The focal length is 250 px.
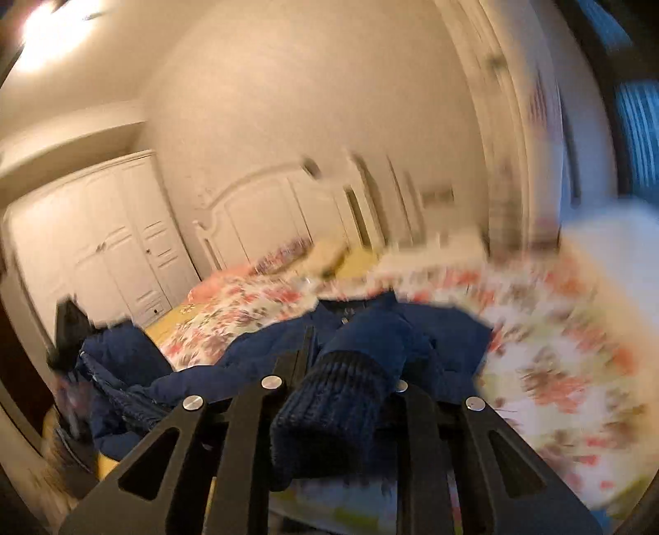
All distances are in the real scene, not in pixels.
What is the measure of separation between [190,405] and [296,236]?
1.635 m

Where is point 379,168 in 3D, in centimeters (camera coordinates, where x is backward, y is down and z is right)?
(-128.4, -55.3, 25.9)

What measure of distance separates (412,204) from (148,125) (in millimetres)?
2665

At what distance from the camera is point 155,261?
2034 millimetres

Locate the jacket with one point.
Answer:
(256, 362)

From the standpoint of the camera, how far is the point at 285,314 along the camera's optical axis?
73.3cm

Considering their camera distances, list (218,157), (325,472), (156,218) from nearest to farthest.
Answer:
(325,472), (218,157), (156,218)

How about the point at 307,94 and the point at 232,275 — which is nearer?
the point at 307,94

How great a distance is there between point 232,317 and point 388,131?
45.13 inches

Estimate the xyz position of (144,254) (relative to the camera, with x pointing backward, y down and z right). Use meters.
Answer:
(-1.924, -0.154, -1.788)

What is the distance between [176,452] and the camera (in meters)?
0.044

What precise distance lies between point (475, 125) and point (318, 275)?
1.123m

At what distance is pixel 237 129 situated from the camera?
58.34 inches

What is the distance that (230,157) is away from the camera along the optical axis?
1608 millimetres

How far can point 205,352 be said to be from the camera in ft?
1.933

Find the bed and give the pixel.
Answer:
(555, 362)

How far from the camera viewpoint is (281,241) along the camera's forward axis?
5.705ft

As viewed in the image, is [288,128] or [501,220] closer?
[501,220]

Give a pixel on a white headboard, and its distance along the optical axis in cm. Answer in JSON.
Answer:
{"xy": [262, 215], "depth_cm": 169.7}

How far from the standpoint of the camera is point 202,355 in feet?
1.902
